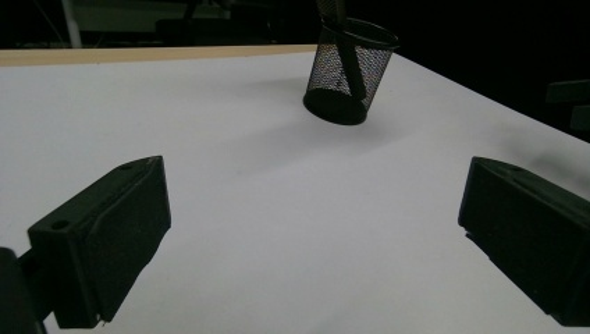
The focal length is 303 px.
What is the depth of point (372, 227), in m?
0.234
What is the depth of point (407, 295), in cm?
19.2
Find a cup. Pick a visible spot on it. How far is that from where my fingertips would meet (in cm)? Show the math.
Where the fingertips would meet: at (322, 184), depth: about 11.2 cm
Cup: at (348, 68), depth: about 31.7 cm
Ahead = object depth - fingertip depth = 31.7 - 11.2 = 20.5 cm
Right of the fingertips: about 4.7 cm
Down from the fingertips: about -11.0 cm
Total distance = sqrt(ahead^2 + right^2 + down^2) = sqrt(20.5^2 + 4.7^2 + (-11.0)^2) = 23.7 cm
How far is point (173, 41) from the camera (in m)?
1.097
